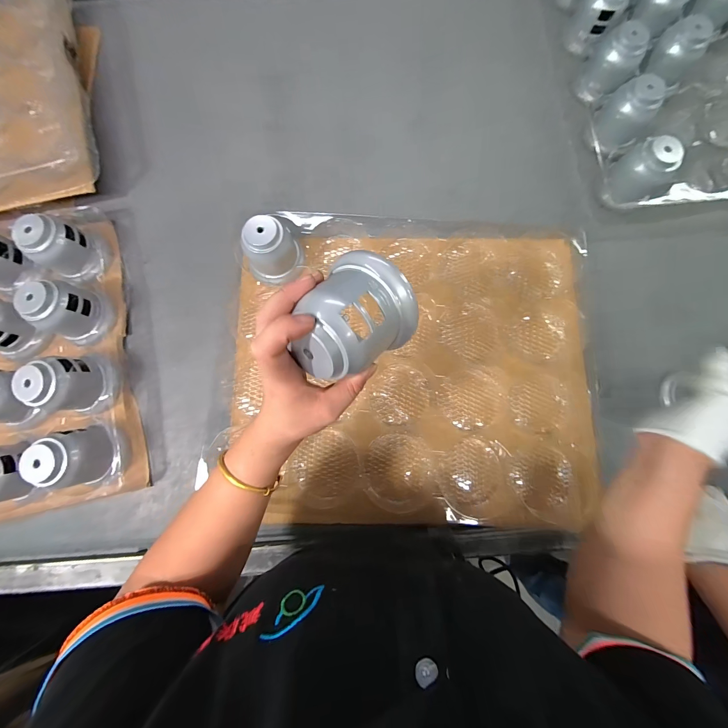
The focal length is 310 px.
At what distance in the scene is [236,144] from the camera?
1.830ft

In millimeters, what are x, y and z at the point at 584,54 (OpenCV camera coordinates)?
(413, -579, 581)

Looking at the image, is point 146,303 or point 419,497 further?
point 146,303

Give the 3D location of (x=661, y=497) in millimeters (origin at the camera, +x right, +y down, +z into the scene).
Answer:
(273, 122, 285)

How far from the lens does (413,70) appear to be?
0.61m

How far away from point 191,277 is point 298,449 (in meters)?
0.33

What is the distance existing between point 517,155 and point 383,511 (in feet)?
2.20

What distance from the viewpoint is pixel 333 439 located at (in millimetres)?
470

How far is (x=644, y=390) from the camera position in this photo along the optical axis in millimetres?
509

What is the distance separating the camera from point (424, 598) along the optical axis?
8.01 inches

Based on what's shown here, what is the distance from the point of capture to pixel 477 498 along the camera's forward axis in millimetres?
453

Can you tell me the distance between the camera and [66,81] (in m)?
0.49

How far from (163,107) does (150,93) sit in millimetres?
45

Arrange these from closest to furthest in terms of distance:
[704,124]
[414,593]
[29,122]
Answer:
[414,593] → [29,122] → [704,124]

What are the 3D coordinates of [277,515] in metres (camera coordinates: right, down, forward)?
(-0.127, 0.222, 0.456)

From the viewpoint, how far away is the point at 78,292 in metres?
0.45

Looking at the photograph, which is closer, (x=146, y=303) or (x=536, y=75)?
(x=146, y=303)

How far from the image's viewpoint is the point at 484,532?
460 millimetres

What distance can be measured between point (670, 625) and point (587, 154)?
659 mm

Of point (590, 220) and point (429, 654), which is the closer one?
point (429, 654)

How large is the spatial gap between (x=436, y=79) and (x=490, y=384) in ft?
2.00

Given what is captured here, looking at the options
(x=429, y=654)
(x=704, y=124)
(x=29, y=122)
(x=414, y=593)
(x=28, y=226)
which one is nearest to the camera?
(x=429, y=654)

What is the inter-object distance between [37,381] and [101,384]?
6.6cm
